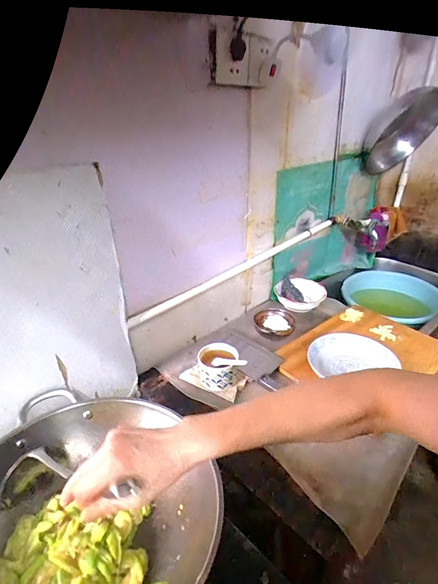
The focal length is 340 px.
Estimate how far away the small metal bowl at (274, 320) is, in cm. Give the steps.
Endpoints: (253, 319), (294, 323)
Real span ≈ 11.3 cm
Span in pixels = √((294 - 253)² + (323 - 319)²) = 41 px
Distance from the camera = focal length × real span / span in pixels = 340 × 11.3 / 41 = 93.7 cm
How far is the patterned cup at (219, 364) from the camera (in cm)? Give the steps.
Endpoints: (197, 363), (247, 363)
Real span ≈ 11.2 cm
Span in pixels = 247 - 197 = 50 px
Distance from the camera = focal length × real span / span in pixels = 340 × 11.2 / 50 = 76.2 cm
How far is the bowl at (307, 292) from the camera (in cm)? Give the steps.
Endpoints: (274, 293), (327, 293)
Real span ≈ 16.6 cm
Span in pixels = 327 - 274 = 53 px
Distance from the camera = focal length × real span / span in pixels = 340 × 16.6 / 53 = 106.5 cm
